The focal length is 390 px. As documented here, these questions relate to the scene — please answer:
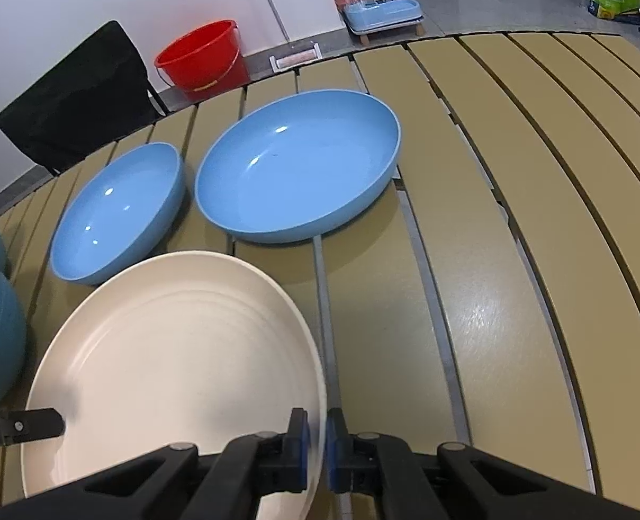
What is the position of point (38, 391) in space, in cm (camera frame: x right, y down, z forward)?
(-16.2, 6.8, 17.3)

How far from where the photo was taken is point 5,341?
0.763 ft

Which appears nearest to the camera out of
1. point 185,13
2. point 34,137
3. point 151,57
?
point 34,137

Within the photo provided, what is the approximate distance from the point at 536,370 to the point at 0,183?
268.2cm

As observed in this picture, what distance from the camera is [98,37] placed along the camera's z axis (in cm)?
67.8

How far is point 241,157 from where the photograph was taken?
0.30 metres

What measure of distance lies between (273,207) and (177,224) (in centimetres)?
8.8

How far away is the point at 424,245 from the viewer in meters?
0.22

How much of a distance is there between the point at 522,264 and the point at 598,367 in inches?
2.79

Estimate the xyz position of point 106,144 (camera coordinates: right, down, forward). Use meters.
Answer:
(-0.520, -0.306, 0.845)

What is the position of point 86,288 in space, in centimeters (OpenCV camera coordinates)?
(-20.1, 1.7, 29.7)

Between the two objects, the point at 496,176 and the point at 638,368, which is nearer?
the point at 638,368

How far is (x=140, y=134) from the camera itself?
43.0 centimetres

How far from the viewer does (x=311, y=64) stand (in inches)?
15.67

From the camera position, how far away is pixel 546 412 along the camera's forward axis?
153 mm

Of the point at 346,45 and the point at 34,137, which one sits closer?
the point at 34,137

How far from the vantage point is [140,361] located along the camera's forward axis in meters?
0.19

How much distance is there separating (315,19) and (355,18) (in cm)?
15.6

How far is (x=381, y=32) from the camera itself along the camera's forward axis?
1.42 meters

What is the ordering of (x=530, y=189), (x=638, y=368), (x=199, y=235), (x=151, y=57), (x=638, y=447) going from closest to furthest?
(x=638, y=447) < (x=638, y=368) < (x=530, y=189) < (x=199, y=235) < (x=151, y=57)

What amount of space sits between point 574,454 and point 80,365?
10.48 inches

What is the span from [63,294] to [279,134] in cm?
23.9

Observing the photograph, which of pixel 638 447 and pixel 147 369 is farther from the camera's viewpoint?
pixel 147 369
